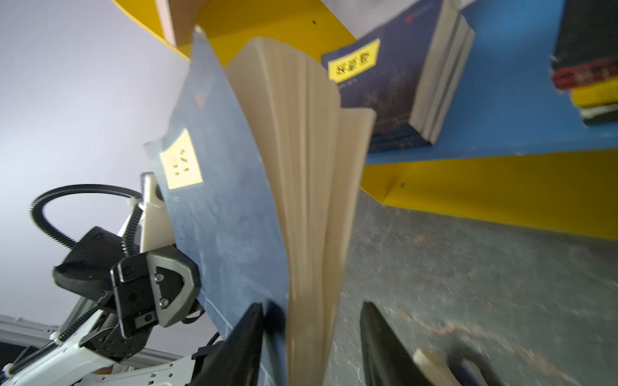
Q: If I'm looking through this camera, how far away is the spot at x=358, y=64?
1. 29cm
2. 20cm
3. 13cm
4. 43cm
A: 1. 29cm
Q: Where along the depth axis is the spot at x=400, y=52, counting from the camera?
1. 23cm
2. 5cm
3. 11cm
A: 1. 23cm
Q: So which is further, the spot at x=98, y=314 or the spot at x=532, y=358?
1. the spot at x=98, y=314
2. the spot at x=532, y=358
A: 1. the spot at x=98, y=314
Q: How far apart, point to point, are the spot at x=400, y=52 and the spot at x=49, y=177?
1. 49cm
2. 78cm
A: 2. 78cm
